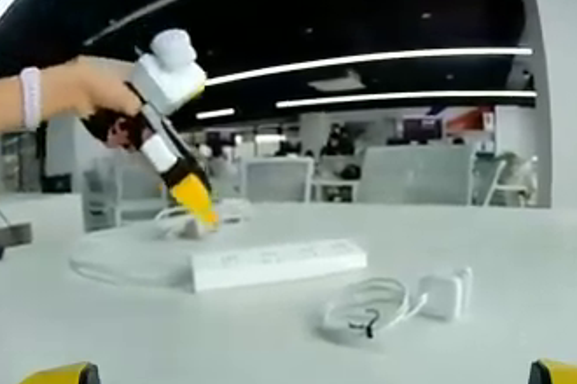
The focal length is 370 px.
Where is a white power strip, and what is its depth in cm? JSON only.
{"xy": [284, 262], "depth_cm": 39.3}
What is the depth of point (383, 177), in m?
1.46
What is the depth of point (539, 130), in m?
2.51
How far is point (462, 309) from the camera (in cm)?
28.9
